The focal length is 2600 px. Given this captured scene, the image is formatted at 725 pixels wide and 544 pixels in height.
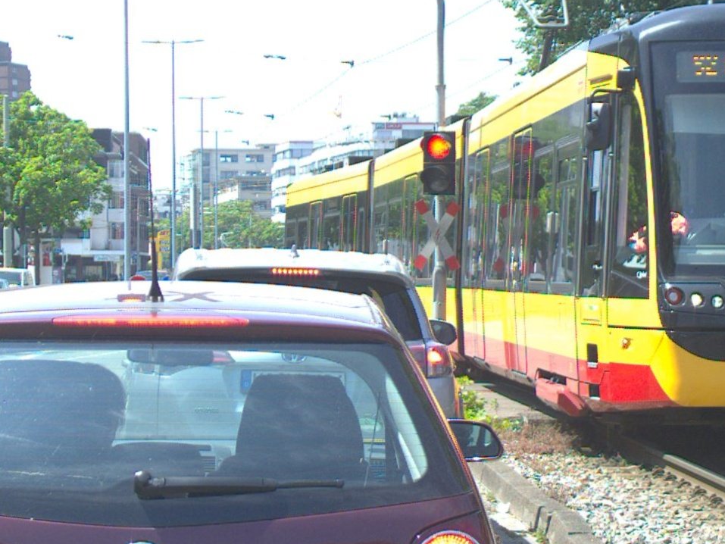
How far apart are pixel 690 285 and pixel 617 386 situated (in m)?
1.47

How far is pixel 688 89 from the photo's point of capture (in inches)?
799

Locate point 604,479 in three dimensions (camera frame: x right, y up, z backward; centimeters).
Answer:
(183, -155, -1967)

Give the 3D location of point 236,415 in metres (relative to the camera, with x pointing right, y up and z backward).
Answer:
(-0.25, -0.28, -5.15)

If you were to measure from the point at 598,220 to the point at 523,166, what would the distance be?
620 cm

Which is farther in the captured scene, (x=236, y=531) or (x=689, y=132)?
(x=689, y=132)

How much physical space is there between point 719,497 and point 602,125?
3767 mm

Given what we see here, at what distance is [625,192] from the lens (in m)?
20.9

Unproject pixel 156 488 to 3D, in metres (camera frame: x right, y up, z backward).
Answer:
(-0.44, -0.46, -5.56)

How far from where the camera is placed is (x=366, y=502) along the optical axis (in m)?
5.29

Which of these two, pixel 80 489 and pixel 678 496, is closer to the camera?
pixel 80 489

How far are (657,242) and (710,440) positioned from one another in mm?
2802

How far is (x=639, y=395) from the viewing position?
20.4 meters

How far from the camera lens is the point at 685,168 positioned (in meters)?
21.8

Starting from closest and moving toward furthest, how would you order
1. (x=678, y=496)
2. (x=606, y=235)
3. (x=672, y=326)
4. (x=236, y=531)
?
(x=236, y=531) → (x=678, y=496) → (x=672, y=326) → (x=606, y=235)

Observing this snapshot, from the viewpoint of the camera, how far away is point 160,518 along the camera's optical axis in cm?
508

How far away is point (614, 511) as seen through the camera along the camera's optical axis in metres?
16.4

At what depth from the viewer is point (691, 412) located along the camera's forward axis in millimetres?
20841

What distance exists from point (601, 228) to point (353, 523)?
1654 cm

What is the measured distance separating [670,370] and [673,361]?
15 centimetres

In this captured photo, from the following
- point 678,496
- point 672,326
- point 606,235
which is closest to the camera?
point 678,496

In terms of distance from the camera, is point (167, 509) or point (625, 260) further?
point (625, 260)

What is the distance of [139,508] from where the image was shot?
16.7ft
